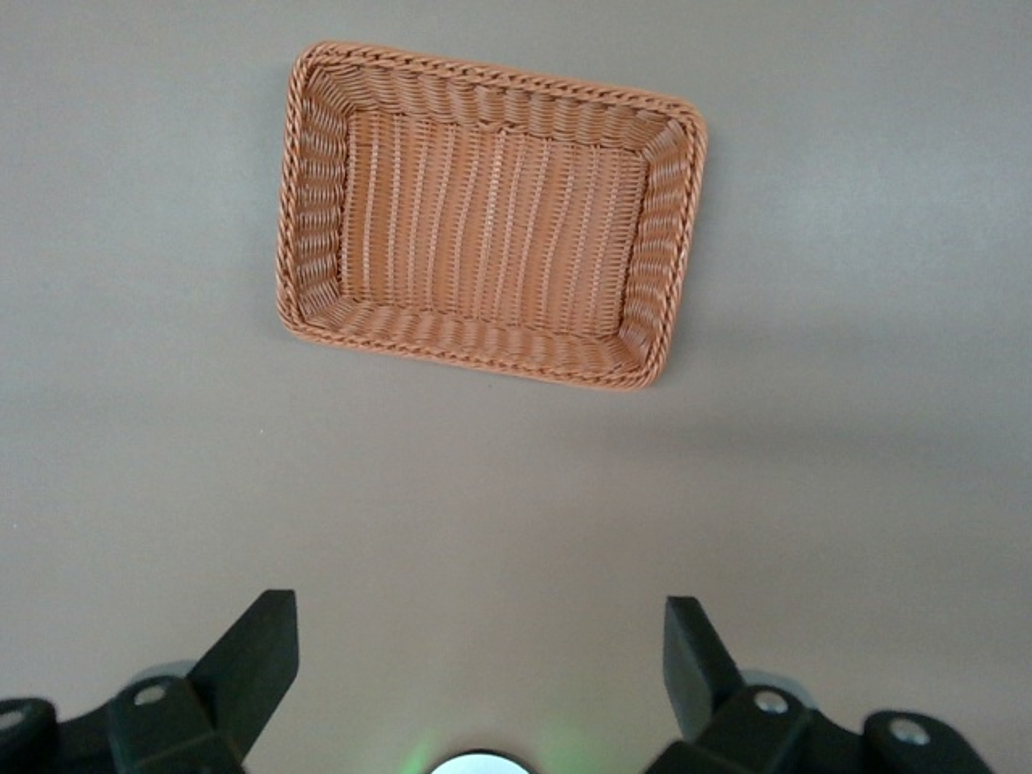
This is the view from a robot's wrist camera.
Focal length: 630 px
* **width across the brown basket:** 10 inches
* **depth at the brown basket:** 23 inches
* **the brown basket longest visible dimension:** 14 inches
